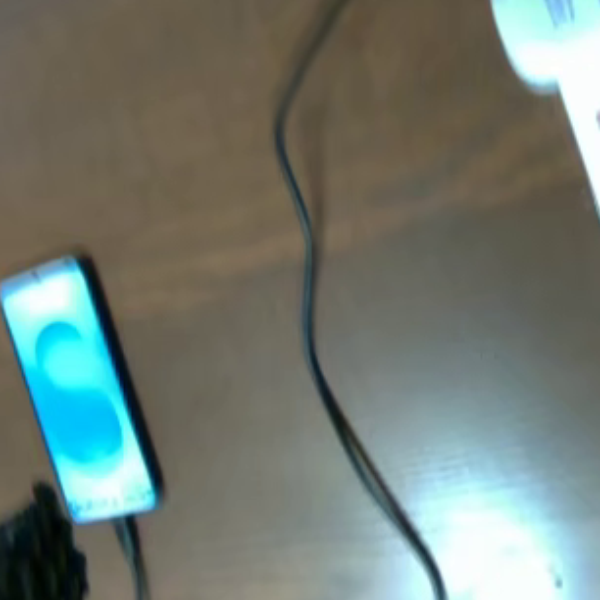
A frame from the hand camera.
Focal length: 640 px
The longest visible dimension of the phone at pixel (57, 318) is 16.4 centimeters.
Seen from the camera, the phone at pixel (57, 318) lies at a depth of 39.7 centimeters.
